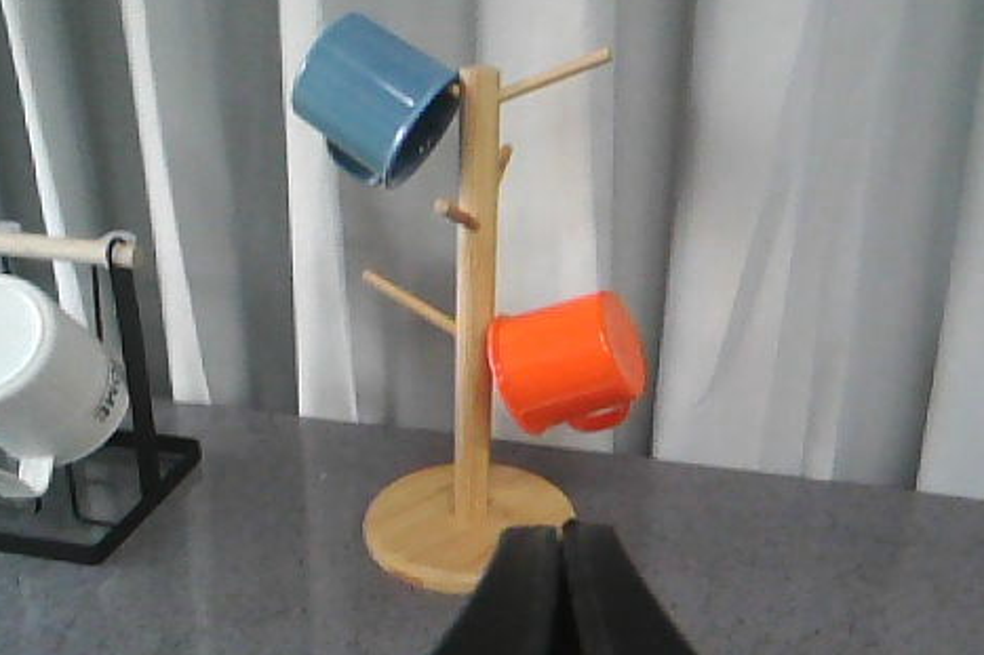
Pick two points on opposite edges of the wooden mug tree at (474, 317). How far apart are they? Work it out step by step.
Actual size: about 29.2 cm
Edges: (452, 589), (495, 69)
Size in the image = sqrt((495 - 452)^2 + (589 - 69)^2) = 522 px
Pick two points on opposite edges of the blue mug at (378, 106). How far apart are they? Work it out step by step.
Actual size: about 8.1 cm
Edges: (305, 62), (436, 142)
Size in the image = sqrt((436 - 305)^2 + (142 - 62)^2) = 153 px
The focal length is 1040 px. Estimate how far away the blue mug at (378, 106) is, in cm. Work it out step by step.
Depth = focal length * actual size / size in the image = 1040 * 8.1 / 153 = 55.1 cm
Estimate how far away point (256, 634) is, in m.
0.561
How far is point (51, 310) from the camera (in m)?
0.552
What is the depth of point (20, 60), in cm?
70.1
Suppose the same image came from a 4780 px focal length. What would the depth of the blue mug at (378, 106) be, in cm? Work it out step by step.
Depth = focal length * actual size / size in the image = 4780 * 8.1 / 153 = 253.1 cm
